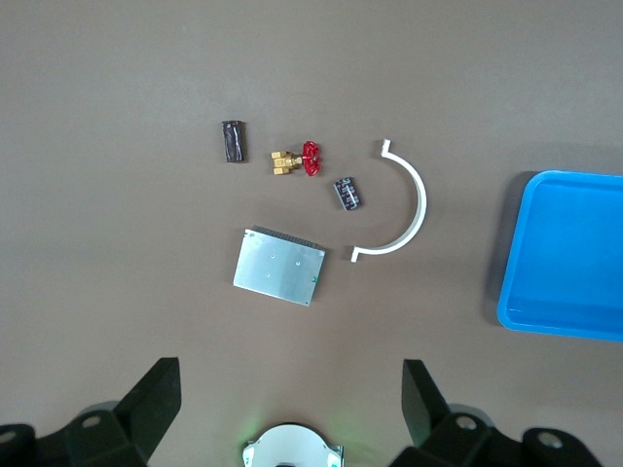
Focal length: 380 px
Query: I'd like the distance from the camera to the surface at (485,193). Give it in centimeters.
Result: 59.7cm
Query: Compare the surface at (340,89) with the surface at (113,401): which one is closer to the camera?
Result: the surface at (340,89)
Query: What's the range from the camera to the surface at (564,429), in centimeters?
Result: 69.7cm
Query: Need depth of the surface at (91,137) from the camera. Give it in centimeters.
Result: 60.5cm
Query: How far are the surface at (113,401) and the surface at (340,89) from each other, in centimeters?
Result: 67.8cm
Query: Estimate the true distance between the surface at (564,429) and the surface at (421,287). Give it in centimeters.
Result: 39.7cm
Query: Need depth of the surface at (495,313) from the camera. Give it in centimeters.
Result: 64.6cm
